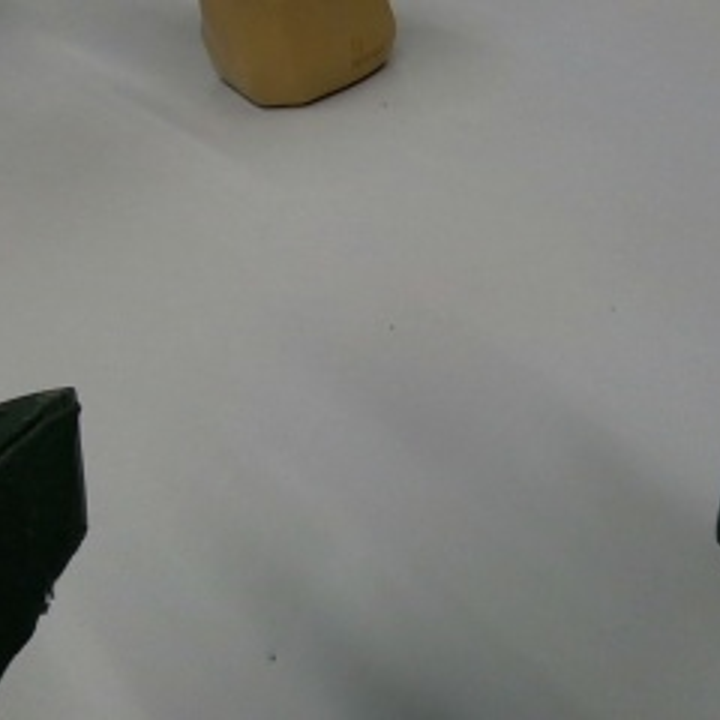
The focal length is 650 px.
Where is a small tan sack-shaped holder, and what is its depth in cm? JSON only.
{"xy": [295, 46], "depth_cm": 26.3}
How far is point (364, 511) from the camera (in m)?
0.157
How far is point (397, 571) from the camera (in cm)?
14.7
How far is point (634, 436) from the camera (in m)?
0.161
